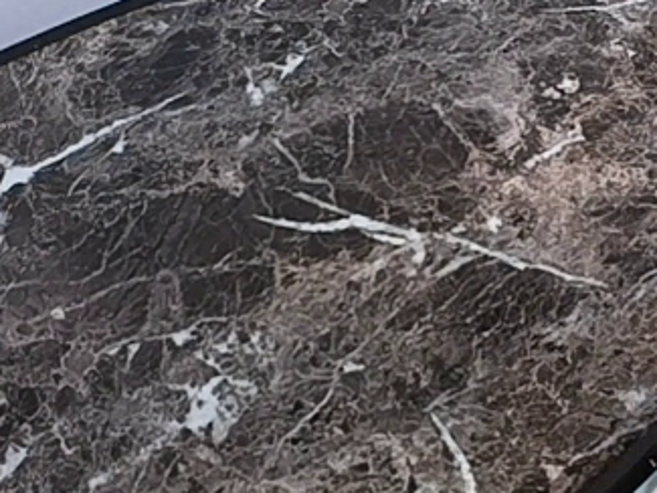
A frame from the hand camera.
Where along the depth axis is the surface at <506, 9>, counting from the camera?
40.3 cm.
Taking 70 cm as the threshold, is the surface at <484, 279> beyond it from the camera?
No.
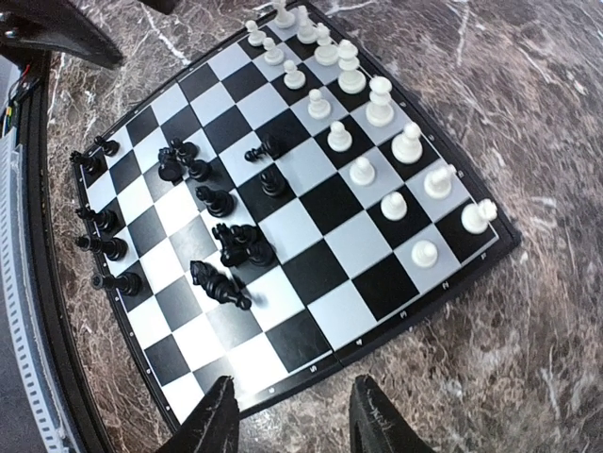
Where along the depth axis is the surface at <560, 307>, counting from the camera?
17.2 cm.
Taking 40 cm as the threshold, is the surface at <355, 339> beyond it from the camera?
No.
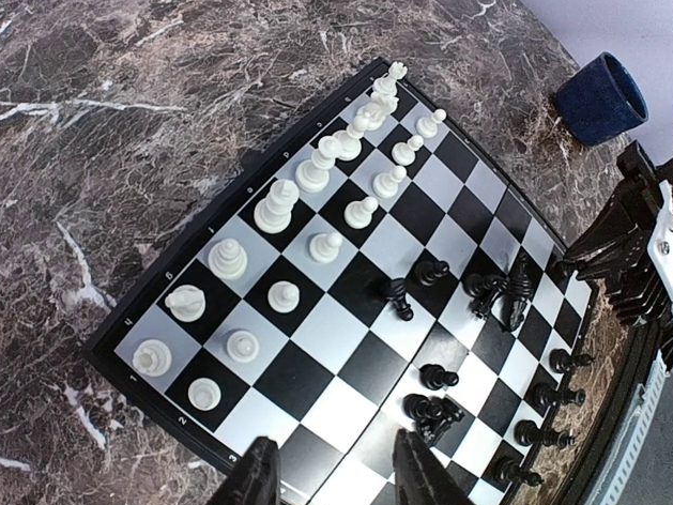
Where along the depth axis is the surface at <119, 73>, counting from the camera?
20.2 cm.
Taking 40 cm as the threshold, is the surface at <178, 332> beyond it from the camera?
No.
